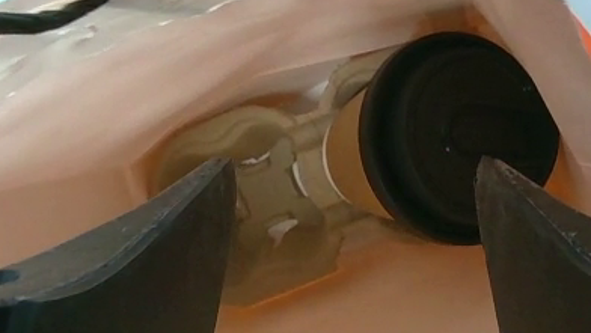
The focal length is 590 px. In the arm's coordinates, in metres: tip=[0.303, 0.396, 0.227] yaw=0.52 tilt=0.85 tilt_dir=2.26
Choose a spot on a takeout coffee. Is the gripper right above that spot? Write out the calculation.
Takeout coffee: pixel (457, 134)
Where the gripper would land: (396, 136)
Error right in the image ≈ 0.023 m
Error up in the image ≈ 0.000 m
Image right, in the arm's axes = (cos(yaw), sin(yaw)) = (cos(0.52), sin(0.52)) = (0.868, 0.497)
Image up, in the arm's axes = (-sin(yaw), cos(yaw)) = (-0.497, 0.868)
Move = error right · image right + error up · image up = 0.023 · (0.868, 0.497) + 0.000 · (-0.497, 0.868) = (0.020, 0.011) m
Target = tip + move = (0.303, 0.396) + (0.020, 0.011) = (0.323, 0.407) m
Distance to move = √(0.020² + 0.011²) = 0.023 m
Lined up (within 0.02 m)? 0.023 ≥ 0.02, so no
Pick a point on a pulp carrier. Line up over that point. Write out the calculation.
Pulp carrier: pixel (255, 190)
Where the gripper would land: (396, 136)
Error right in the image ≈ -0.104 m
Error up in the image ≈ -0.050 m
Image right, in the arm's axes = (cos(yaw), sin(yaw)) = (cos(0.52), sin(0.52)) = (0.868, 0.497)
Image up, in the arm's axes = (-sin(yaw), cos(yaw)) = (-0.497, 0.868)
Move = error right · image right + error up · image up = -0.104 · (0.868, 0.497) + (-0.050) · (-0.497, 0.868) = (-0.065, -0.095) m
Target = tip + move = (0.303, 0.396) + (-0.065, -0.095) = (0.238, 0.301) m
Distance to move = √((-0.065)² + (-0.095)²) = 0.115 m
Lined up to begin with (within 0.02 m)? 0.115 ≥ 0.02, so no
